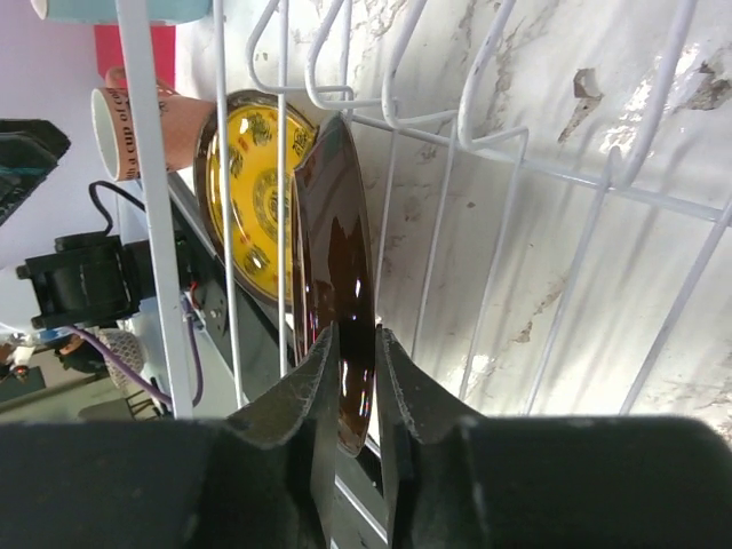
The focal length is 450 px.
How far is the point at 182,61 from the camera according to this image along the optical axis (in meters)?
0.409

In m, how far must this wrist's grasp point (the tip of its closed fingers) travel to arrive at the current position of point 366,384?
0.017

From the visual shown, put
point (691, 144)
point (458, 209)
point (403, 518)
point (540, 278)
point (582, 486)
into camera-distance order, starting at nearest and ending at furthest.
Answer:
point (582, 486)
point (403, 518)
point (691, 144)
point (540, 278)
point (458, 209)

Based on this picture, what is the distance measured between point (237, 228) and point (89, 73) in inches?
17.66

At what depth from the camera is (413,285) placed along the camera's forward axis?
24.6 centimetres

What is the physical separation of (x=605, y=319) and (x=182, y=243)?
43.0 cm

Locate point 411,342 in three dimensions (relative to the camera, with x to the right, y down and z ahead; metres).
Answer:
(0.027, 0.039, 0.259)

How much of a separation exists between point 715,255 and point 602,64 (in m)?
0.072

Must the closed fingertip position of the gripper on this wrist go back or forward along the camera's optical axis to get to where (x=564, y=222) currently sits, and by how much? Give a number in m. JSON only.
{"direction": "forward", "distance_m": 0.023}

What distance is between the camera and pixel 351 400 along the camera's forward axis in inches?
6.02

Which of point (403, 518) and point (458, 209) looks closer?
point (403, 518)

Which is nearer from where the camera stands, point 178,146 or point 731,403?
point 731,403

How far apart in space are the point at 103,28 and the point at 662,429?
69.3 cm

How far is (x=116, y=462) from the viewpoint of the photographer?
0.032 metres

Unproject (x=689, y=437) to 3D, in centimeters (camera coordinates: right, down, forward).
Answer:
(2.4, 1.2, 3.3)

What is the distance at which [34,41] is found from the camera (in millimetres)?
545

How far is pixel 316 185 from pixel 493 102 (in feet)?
0.277

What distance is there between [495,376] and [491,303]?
0.122 feet

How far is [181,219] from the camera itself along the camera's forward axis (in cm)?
49.9

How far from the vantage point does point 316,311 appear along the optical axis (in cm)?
15.7

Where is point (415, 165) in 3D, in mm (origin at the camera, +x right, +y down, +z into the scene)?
(26, -55, 223)

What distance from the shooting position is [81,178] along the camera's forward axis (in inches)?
27.11

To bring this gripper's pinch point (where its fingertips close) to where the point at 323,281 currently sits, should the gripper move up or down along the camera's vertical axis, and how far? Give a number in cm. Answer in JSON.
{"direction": "up", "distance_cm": 1.9}

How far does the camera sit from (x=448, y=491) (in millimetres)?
43

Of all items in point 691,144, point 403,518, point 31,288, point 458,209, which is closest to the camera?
point 403,518

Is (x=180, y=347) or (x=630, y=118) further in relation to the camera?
(x=180, y=347)

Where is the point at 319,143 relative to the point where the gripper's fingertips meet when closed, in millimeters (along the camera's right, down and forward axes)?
(-14, -68, 13)
